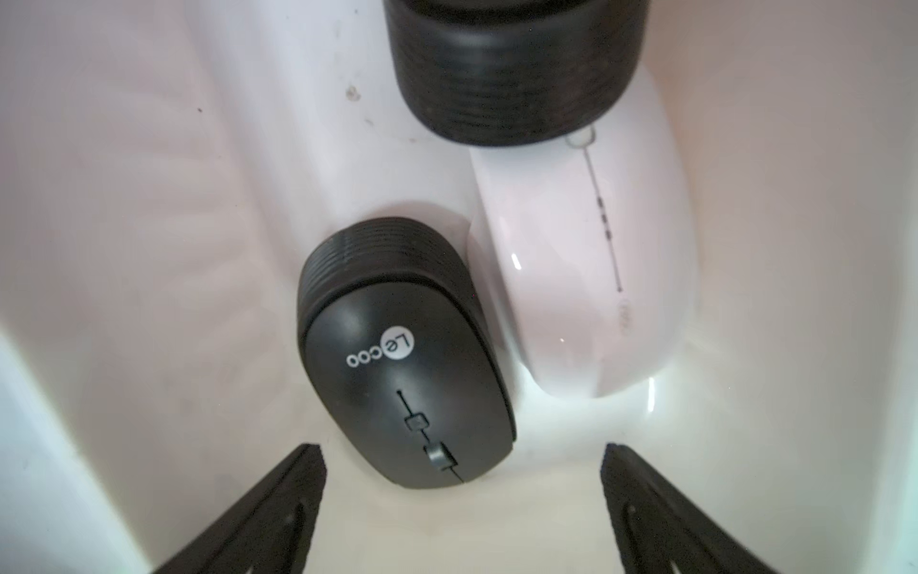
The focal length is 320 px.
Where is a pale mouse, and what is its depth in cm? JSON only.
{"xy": [586, 278], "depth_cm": 8.8}
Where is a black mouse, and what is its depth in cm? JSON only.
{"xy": [402, 378], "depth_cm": 9.5}
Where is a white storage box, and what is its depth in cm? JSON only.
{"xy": [99, 249], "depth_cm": 7.0}
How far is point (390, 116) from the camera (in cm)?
10.6
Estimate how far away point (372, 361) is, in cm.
9.3
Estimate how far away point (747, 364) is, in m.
0.088
